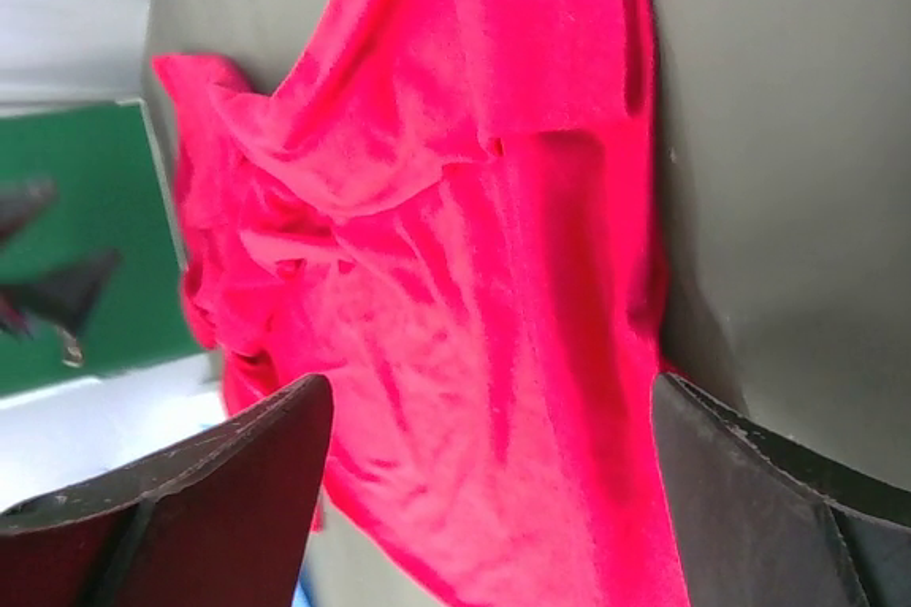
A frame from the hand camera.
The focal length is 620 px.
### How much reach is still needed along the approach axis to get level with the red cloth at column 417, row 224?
4.3 inches

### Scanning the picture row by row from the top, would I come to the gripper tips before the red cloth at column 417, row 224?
no

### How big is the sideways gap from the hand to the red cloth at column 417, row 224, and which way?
left: 1.3 inches

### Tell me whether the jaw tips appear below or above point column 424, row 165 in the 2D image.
below

